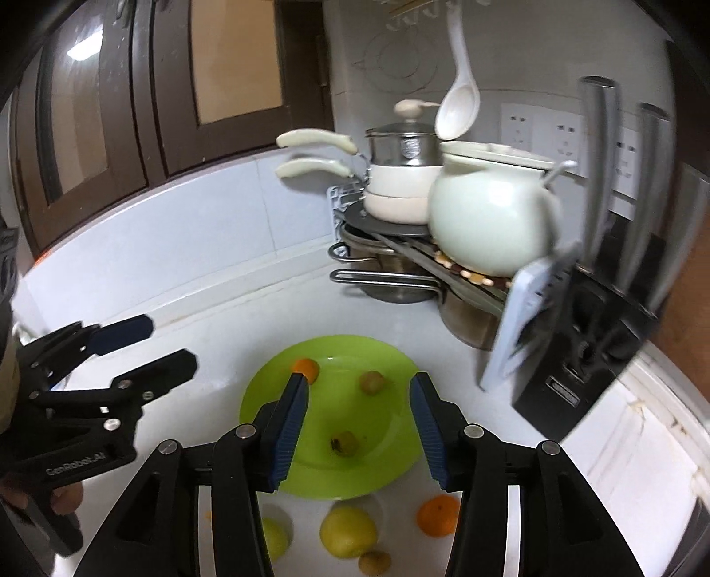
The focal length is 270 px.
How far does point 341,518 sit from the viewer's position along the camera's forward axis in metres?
0.170

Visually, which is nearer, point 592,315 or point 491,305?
point 592,315

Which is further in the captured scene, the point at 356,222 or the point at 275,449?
the point at 356,222

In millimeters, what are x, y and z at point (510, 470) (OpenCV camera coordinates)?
(44, 49, 61)

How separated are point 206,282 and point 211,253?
0.190 ft

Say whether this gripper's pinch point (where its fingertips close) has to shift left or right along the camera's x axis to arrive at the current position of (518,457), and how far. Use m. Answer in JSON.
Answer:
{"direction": "right", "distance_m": 0.047}

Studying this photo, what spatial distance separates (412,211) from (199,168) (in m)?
0.399

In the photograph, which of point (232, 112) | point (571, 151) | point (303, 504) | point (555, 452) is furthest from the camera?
point (232, 112)

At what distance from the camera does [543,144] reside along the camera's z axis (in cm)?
27.5

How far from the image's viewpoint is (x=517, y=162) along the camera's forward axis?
181 mm

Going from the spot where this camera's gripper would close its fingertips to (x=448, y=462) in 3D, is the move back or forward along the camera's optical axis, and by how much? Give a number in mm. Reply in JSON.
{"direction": "back", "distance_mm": 62}

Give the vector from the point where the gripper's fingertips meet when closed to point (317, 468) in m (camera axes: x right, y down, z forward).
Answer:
(-0.043, 0.127, 0.108)

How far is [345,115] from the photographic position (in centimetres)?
45.0

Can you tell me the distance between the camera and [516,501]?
0.612 feet

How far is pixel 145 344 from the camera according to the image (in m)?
0.413

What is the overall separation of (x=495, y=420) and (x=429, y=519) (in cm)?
14.6

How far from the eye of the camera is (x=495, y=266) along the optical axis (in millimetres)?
243

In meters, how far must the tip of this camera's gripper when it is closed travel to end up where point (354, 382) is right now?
0.208

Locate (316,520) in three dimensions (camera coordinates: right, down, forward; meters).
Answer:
(-0.041, 0.204, 0.198)

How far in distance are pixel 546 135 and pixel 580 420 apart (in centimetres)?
36.7

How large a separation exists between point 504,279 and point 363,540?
0.910 ft

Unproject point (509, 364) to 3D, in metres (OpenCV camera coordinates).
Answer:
(0.184, 0.072, 0.295)

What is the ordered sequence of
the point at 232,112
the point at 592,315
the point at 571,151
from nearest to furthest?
the point at 592,315, the point at 571,151, the point at 232,112

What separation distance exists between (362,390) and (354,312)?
0.538ft

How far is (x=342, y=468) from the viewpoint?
9.35 inches

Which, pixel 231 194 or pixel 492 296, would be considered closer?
pixel 492 296

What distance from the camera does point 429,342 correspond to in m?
0.379
